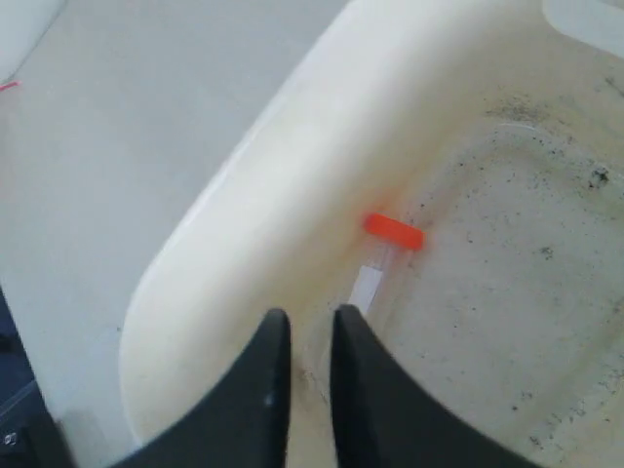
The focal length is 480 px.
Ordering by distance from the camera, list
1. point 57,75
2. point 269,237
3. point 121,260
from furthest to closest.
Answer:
point 57,75, point 121,260, point 269,237

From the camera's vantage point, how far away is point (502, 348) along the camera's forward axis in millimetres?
267

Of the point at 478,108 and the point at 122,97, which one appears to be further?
the point at 122,97

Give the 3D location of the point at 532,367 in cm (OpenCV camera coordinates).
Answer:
(11.8, 8.1, 25.8)

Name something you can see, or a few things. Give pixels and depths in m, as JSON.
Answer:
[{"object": "tube", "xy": [395, 233], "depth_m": 0.306}, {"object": "bin wall", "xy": [225, 195], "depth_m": 0.213}]

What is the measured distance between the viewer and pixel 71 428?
0.403 meters

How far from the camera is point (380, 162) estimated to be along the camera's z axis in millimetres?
275

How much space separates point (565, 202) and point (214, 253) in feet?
0.639

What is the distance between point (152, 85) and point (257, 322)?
11.36 inches

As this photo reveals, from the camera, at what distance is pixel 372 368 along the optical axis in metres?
0.088

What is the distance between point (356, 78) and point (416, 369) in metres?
0.172

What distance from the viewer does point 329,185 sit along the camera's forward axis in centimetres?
25.4

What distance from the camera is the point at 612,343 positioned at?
0.244m

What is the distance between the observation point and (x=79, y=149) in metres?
0.492

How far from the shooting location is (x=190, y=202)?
40.4cm

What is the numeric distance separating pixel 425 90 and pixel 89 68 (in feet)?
1.349

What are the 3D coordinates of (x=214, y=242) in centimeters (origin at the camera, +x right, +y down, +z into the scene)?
(-4.5, 1.3, 22.3)
